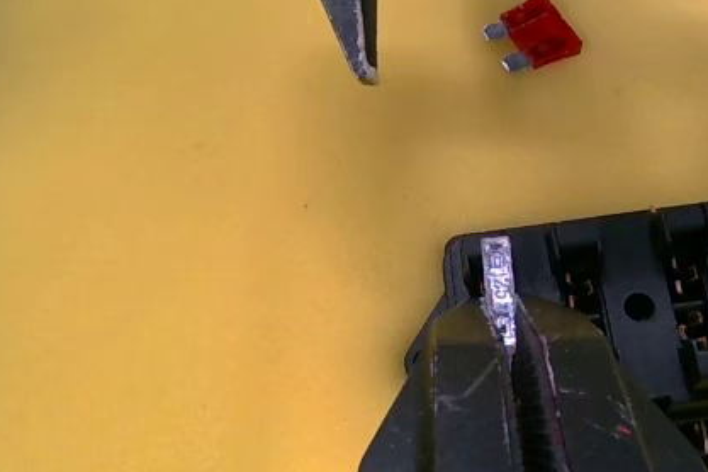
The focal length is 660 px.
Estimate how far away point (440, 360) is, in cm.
7.5
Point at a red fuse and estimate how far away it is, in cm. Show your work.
Pixel: (535, 26)
Opposite edges: (513, 7), (549, 64)
Size in the image = √((549 - 513)² + (64 - 7)²) = 67 px
Physical size ≈ 1.7 cm
Distance from the camera = focal length × physical size / size in the image = 660 × 1.7 / 67 = 16.7 cm
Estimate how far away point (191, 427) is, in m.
0.119
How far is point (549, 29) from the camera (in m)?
0.156
